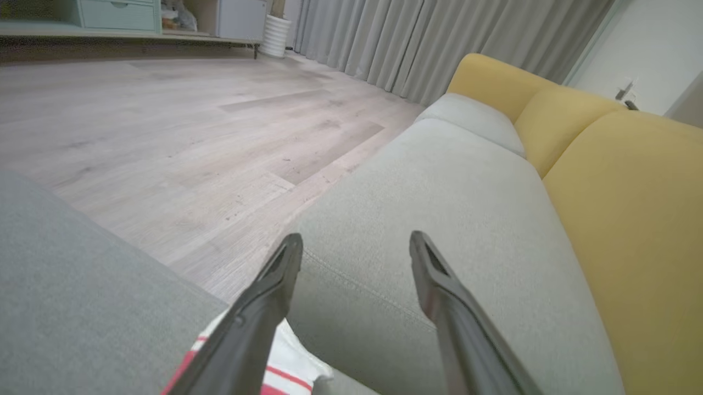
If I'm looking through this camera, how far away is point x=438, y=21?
105.0 inches
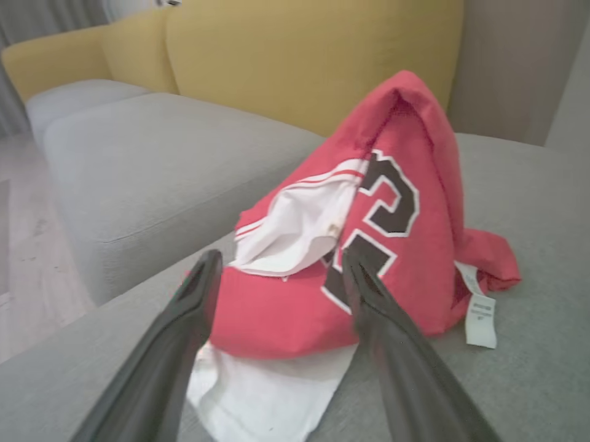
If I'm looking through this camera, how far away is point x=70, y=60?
79.5 inches
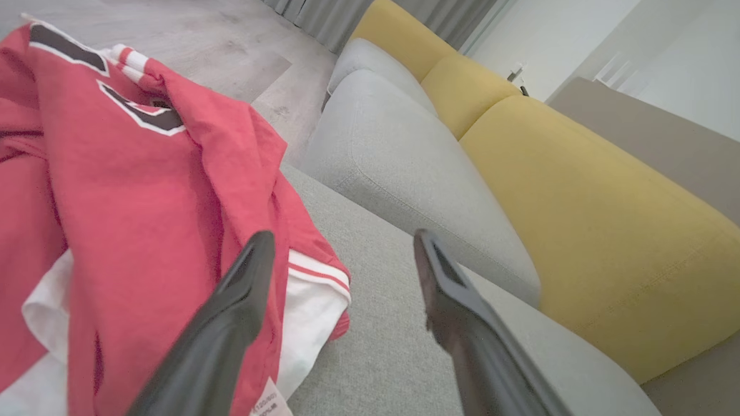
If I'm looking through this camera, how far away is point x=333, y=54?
127.2 inches
